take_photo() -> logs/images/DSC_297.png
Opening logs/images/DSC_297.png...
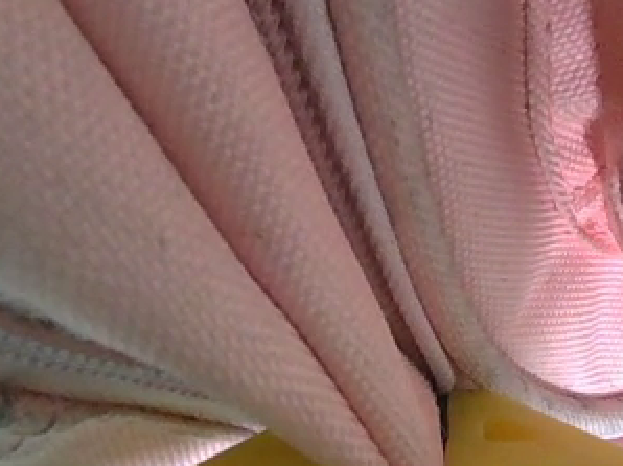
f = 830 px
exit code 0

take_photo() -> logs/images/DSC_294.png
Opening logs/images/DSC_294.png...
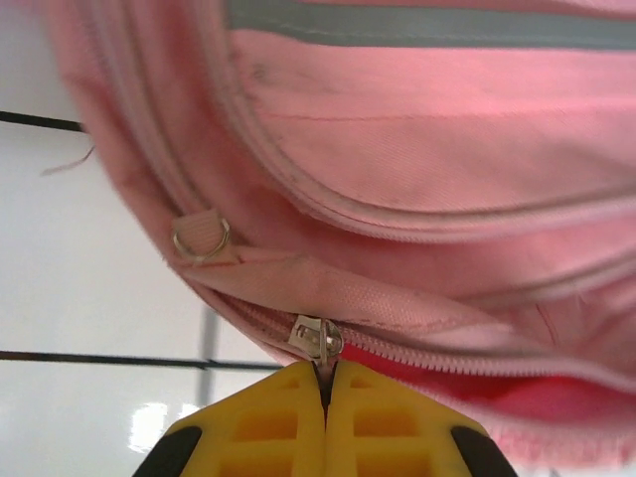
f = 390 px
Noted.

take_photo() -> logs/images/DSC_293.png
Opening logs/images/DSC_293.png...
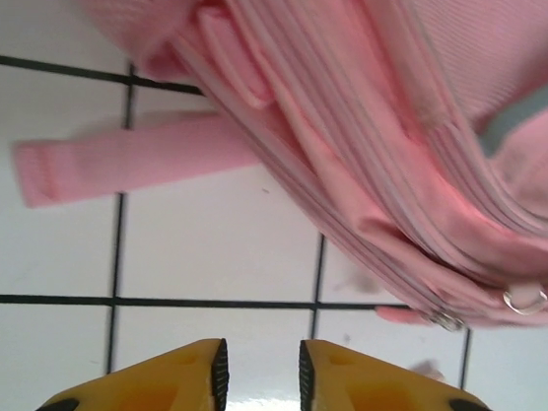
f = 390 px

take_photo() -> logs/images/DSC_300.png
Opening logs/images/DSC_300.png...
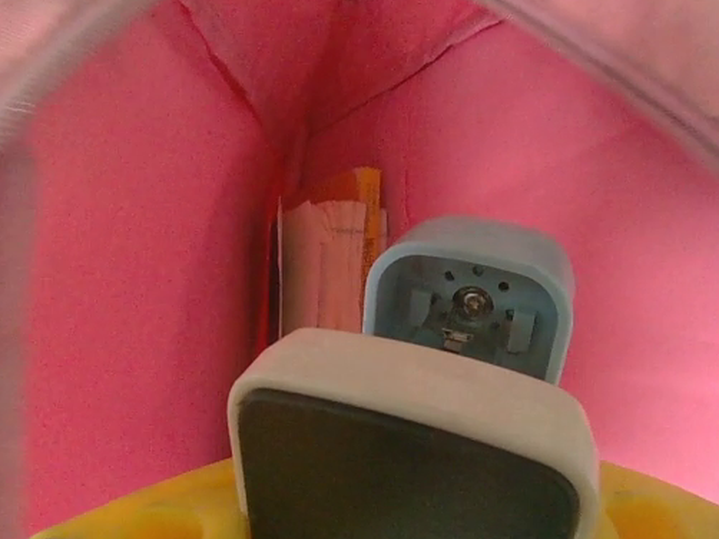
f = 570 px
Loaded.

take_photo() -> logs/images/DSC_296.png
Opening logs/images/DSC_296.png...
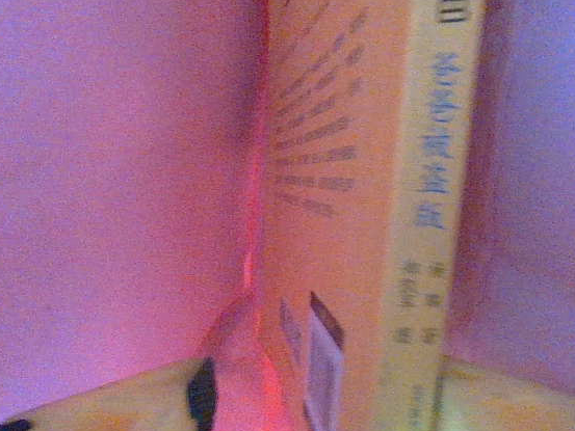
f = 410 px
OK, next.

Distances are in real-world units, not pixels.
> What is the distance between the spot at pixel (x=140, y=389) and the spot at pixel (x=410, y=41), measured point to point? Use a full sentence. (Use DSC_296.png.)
The 3D distance between the spot at pixel (x=140, y=389) and the spot at pixel (x=410, y=41) comes to 7.5 cm.
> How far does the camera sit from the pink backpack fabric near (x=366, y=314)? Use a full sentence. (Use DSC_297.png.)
The distance from the camera to the pink backpack fabric near (x=366, y=314) is 7.2 cm.
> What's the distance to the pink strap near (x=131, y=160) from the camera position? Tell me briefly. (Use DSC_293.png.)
The depth of the pink strap near (x=131, y=160) is 17.2 cm.
